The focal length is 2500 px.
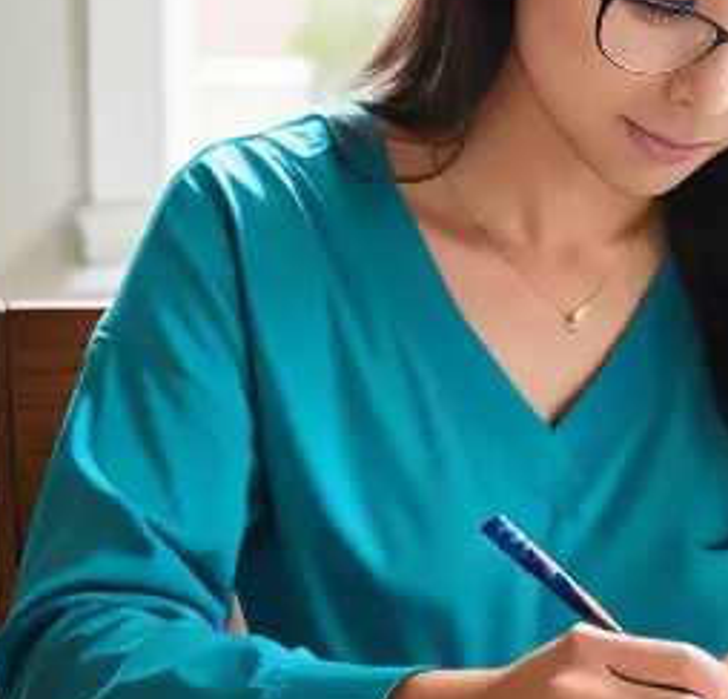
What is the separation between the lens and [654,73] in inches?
53.5

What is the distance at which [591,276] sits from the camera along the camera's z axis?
154 cm

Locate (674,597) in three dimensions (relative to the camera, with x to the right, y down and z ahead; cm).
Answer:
(18, 15, 148)

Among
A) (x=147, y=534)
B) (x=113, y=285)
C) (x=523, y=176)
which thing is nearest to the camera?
(x=147, y=534)

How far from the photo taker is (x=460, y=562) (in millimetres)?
1444

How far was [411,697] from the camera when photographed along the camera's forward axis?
3.77 feet

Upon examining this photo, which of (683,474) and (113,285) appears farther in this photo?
(113,285)

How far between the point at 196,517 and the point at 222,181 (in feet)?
0.76

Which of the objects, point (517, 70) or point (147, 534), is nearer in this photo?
point (147, 534)

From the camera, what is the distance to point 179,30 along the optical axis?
2668 millimetres

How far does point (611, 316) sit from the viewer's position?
1.53 m

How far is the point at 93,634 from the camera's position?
1.24 meters

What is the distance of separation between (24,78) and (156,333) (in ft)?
3.91

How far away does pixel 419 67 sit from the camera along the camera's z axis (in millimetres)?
1568

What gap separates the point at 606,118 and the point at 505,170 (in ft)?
0.50

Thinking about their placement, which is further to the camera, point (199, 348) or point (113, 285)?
point (113, 285)

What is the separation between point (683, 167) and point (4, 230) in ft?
4.13

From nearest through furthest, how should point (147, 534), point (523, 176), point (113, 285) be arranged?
1. point (147, 534)
2. point (523, 176)
3. point (113, 285)

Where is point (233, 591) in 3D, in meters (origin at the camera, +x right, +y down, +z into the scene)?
(-0.08, 0.15, 1.52)

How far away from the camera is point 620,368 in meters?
1.49

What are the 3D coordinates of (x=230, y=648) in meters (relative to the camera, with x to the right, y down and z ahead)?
(-0.06, 0.14, 1.21)

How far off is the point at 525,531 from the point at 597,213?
0.22m

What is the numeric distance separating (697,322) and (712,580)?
0.16 metres
